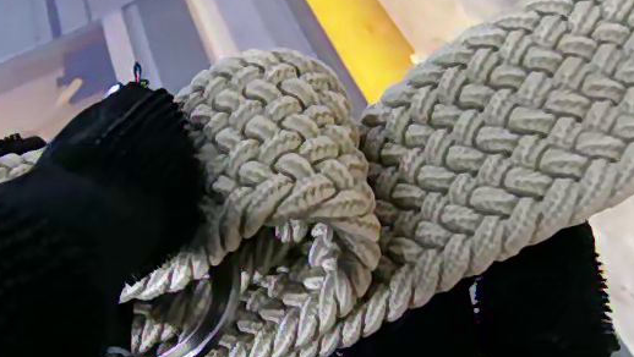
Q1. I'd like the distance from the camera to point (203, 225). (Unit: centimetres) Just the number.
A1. 9.7

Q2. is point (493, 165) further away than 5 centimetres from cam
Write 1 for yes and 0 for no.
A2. 1

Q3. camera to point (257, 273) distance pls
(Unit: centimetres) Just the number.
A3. 10.4

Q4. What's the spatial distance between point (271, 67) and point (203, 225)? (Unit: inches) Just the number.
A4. 1.1

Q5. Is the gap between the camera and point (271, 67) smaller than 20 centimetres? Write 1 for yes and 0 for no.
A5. 1

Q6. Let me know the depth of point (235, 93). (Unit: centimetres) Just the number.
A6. 10.5

